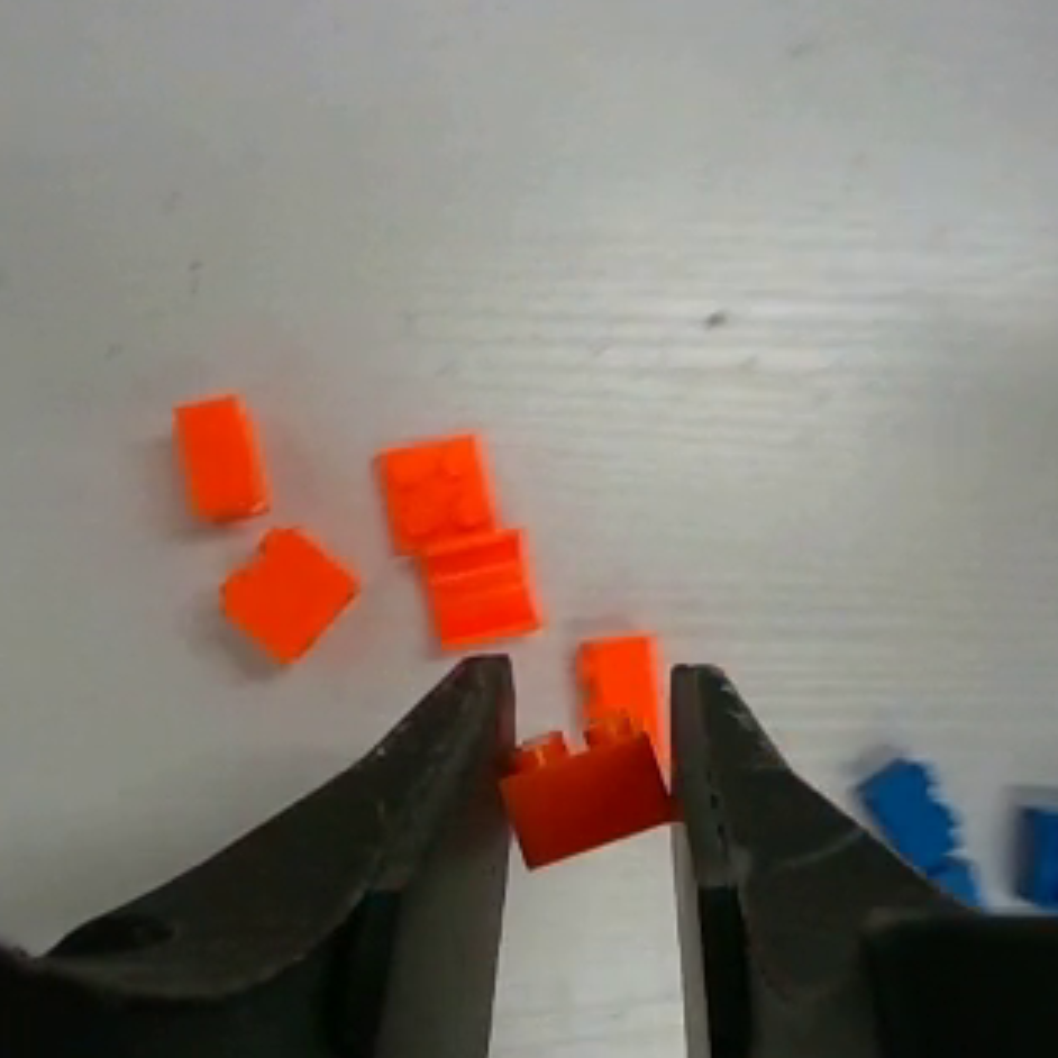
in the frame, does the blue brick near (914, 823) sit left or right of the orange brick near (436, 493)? right
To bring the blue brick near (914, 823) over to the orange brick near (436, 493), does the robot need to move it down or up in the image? up
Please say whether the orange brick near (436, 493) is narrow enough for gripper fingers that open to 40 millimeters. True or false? true
